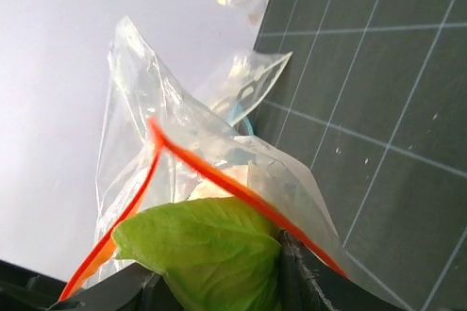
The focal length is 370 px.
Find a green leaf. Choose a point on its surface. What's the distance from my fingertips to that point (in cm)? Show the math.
Where the fingertips would meet: at (232, 239), depth ≈ 14.9 cm
Green leaf: at (213, 249), depth ≈ 10.7 cm
Forward = object depth - fingertip depth = 10.7 - 14.9 = -4.2 cm
Right of the fingertips ≈ -0.5 cm
Down from the fingertips ≈ -0.2 cm
Straight-line distance = √(forward² + right² + down²) = √((-4.2)² + (-0.5)² + (-0.2)²) = 4.2 cm
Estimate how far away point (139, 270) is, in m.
0.097
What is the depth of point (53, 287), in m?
0.197
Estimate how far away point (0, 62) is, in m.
0.621
